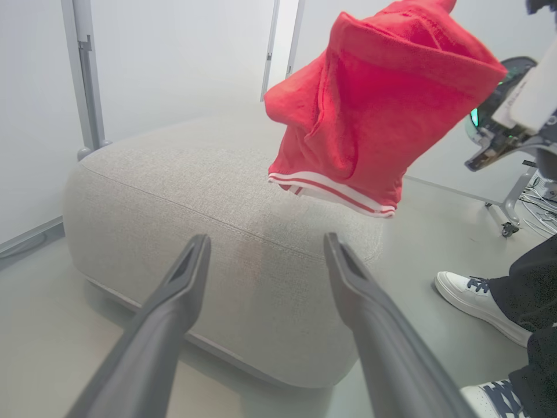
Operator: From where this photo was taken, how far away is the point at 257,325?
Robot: 0.39 metres.
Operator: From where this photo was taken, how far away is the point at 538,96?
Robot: 0.15 metres.
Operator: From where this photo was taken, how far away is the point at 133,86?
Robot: 0.84 metres.
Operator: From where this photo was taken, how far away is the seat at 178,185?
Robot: 0.42 metres.
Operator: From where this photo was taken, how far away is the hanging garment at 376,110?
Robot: 0.17 metres.
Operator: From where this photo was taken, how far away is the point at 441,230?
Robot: 1.19 metres.
